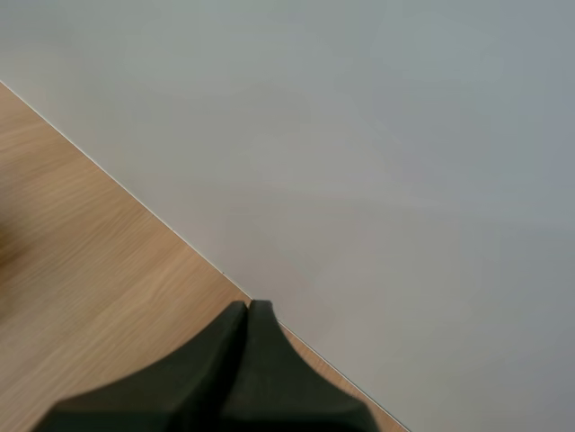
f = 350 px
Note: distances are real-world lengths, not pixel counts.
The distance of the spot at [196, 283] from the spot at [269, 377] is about 39 centimeters.
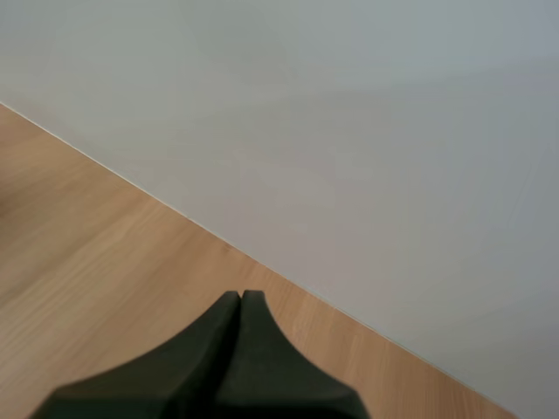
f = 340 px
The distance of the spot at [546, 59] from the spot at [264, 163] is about 26 centimeters.
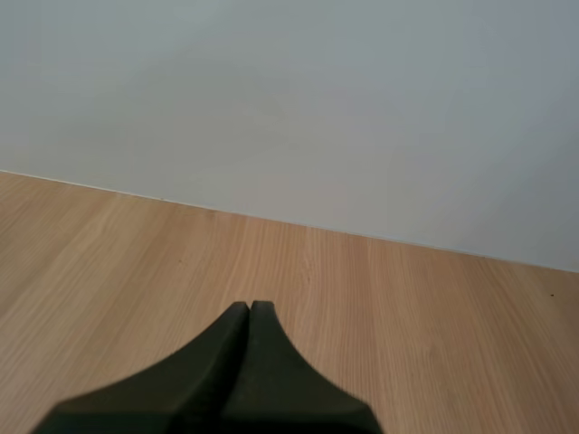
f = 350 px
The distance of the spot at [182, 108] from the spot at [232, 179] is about 10 centimeters.
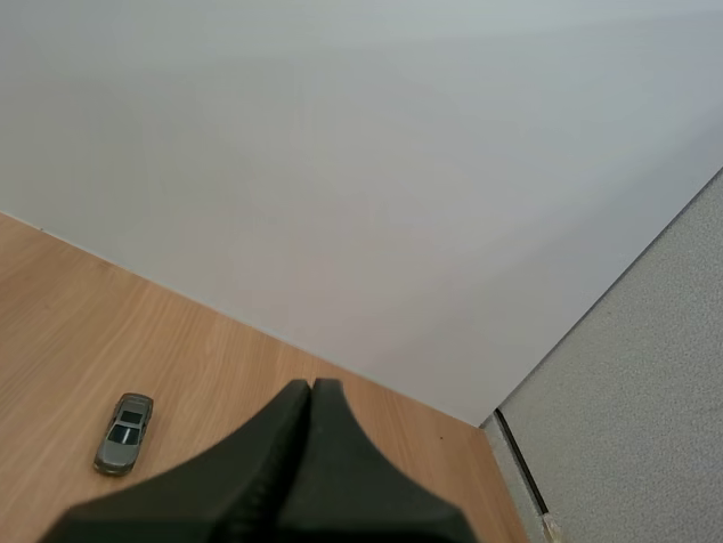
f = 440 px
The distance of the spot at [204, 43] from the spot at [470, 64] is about 25 centimeters.
